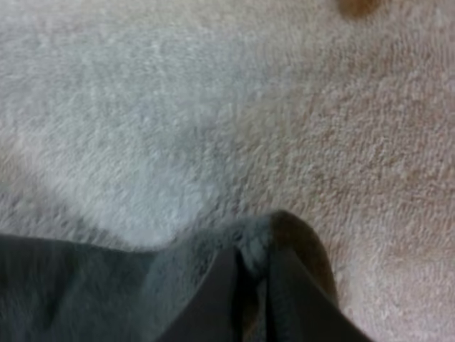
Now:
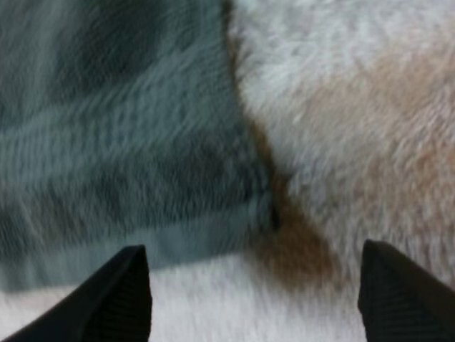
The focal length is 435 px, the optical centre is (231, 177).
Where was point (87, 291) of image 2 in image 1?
on the gripper
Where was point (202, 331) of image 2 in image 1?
out of view
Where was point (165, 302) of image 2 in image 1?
out of view
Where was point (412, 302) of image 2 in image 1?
on the gripper
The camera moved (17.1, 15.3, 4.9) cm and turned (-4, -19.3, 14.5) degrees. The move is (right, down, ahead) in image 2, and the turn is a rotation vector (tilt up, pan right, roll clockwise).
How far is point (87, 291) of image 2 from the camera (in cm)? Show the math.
Match in image 1: it moves with the camera, so can't triangulate
Estimated depth: about 9.0 cm
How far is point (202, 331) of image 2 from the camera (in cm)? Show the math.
Match in image 1: out of view, so can't triangulate
Estimated depth: about 17.2 cm
